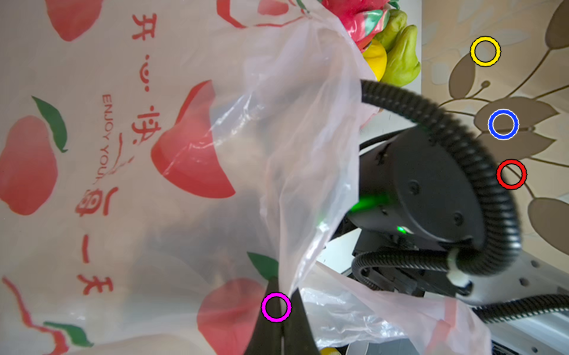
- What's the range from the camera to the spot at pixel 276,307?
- 7.4 centimeters.
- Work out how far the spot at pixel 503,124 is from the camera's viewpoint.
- 52.3 centimeters.
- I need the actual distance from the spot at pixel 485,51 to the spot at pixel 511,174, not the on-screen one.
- 31.9 centimeters.
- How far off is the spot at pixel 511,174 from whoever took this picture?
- 52.2 centimeters.
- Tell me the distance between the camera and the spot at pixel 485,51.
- 54.0 centimeters.
